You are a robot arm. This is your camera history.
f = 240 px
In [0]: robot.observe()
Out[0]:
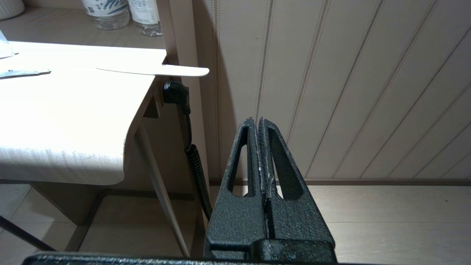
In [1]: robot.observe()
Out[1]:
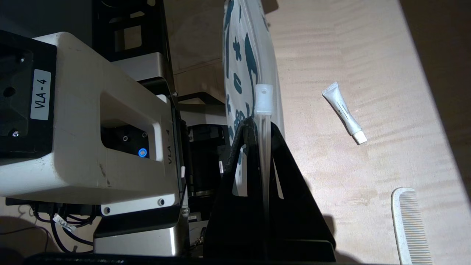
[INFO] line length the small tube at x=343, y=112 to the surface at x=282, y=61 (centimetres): 9.8
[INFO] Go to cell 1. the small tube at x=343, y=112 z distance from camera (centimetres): 25.6
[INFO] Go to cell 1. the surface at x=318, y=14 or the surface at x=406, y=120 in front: surface at x=406, y=120
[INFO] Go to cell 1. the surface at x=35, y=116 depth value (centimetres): 17.1
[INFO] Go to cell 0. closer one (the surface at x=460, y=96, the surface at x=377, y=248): surface at x=460, y=96
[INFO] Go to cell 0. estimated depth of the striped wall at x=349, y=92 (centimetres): 77.1
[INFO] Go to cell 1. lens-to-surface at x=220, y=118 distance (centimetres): 85.7
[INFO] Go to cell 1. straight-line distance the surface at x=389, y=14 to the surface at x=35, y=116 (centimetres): 37.1
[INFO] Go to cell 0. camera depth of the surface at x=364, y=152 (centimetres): 101.9
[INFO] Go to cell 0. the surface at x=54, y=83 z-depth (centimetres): 29.5
